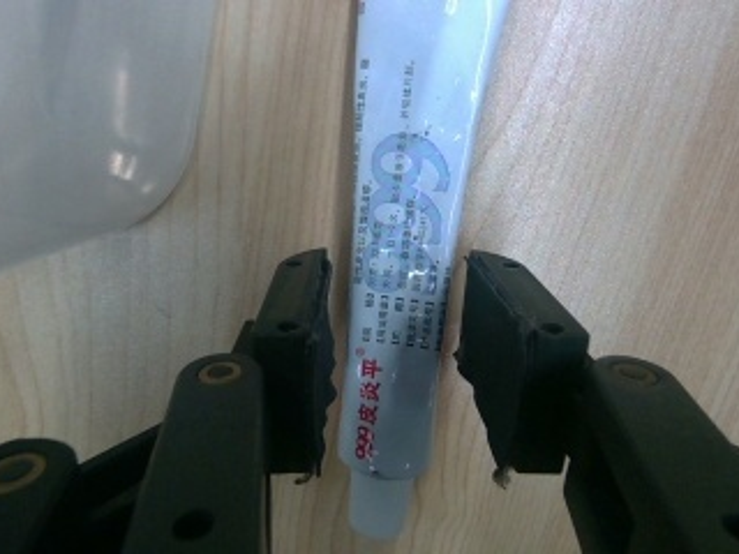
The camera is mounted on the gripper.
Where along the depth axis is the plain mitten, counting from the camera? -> This photo doesn't show any plain mitten.
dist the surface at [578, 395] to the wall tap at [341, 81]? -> I'd need a view that shows the wall tap, and this one doesn't.
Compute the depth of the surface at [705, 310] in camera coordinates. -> Looks like 0.126 m.
